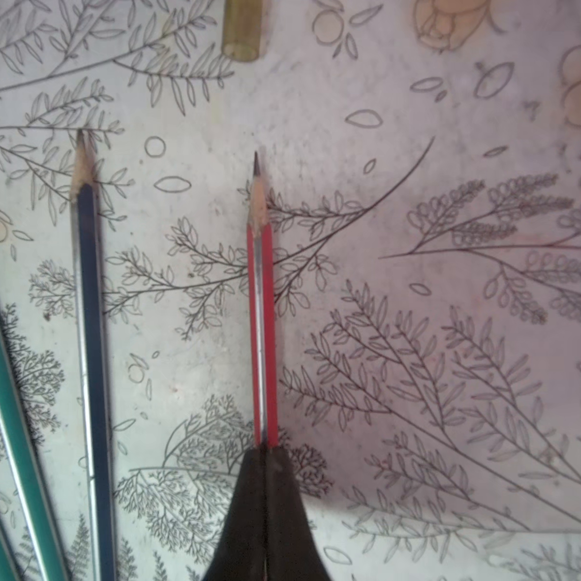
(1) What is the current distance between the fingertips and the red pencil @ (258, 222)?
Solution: About 2.6 inches from the red pencil @ (258, 222).
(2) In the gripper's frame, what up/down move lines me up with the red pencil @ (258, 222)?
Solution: It's 2.4 inches up.
